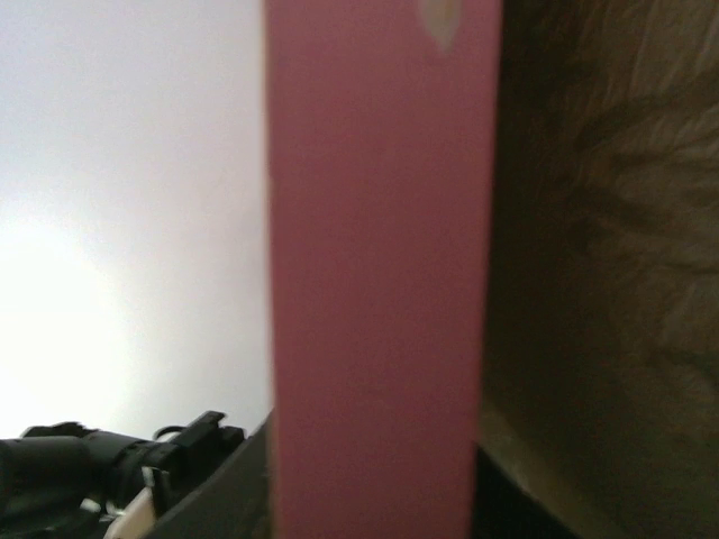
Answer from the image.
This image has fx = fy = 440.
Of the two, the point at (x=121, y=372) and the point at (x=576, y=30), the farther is the point at (x=121, y=372).
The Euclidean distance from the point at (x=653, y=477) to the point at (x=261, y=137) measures 83.8 cm.
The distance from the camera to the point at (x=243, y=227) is 85.8 cm.
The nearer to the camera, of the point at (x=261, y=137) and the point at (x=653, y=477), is the point at (x=653, y=477).
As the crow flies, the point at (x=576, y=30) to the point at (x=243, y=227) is 83.6 cm.
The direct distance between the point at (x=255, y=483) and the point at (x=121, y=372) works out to 96.2 cm.
